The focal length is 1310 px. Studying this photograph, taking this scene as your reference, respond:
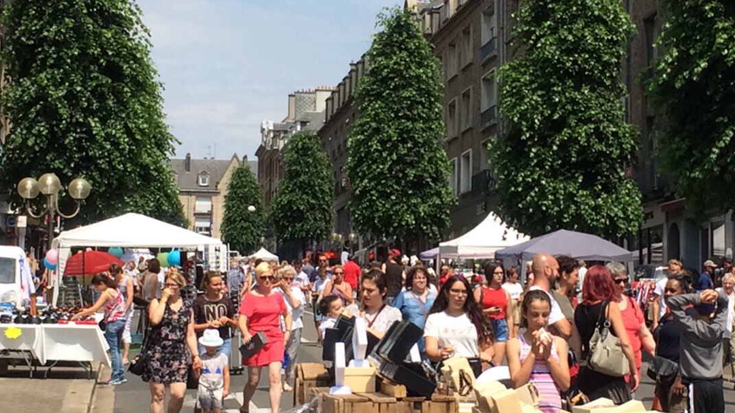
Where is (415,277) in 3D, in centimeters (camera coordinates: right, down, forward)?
(52, 77, 1418)

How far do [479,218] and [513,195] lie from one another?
18874 mm

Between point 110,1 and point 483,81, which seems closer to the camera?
point 110,1

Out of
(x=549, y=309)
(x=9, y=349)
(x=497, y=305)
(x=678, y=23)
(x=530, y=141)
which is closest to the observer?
(x=549, y=309)

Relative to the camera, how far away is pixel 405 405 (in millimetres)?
4751

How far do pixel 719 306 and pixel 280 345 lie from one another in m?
4.63

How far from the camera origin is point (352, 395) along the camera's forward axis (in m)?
4.89

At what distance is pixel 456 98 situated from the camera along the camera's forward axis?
57.5 meters

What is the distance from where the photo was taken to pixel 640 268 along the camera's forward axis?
3680cm

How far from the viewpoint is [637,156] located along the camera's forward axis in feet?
115

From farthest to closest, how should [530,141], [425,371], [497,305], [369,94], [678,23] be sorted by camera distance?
[369,94]
[530,141]
[678,23]
[497,305]
[425,371]

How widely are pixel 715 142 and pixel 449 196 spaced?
3056 centimetres

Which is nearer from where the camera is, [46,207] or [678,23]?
[678,23]

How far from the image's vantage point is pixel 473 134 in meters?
54.4

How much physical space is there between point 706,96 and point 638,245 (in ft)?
52.3

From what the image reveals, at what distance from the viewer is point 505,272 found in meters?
27.3

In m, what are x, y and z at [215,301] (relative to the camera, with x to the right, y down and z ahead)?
(-1.51, 0.95, 13.17)

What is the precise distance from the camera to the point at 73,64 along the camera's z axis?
1371 inches

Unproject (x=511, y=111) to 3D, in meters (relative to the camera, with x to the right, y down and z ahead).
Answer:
(3.62, -2.40, 32.84)

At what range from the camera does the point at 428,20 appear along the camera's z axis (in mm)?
64714

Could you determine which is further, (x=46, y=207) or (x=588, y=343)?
(x=46, y=207)

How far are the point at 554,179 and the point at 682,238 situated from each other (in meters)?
4.54

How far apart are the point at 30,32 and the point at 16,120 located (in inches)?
98.7
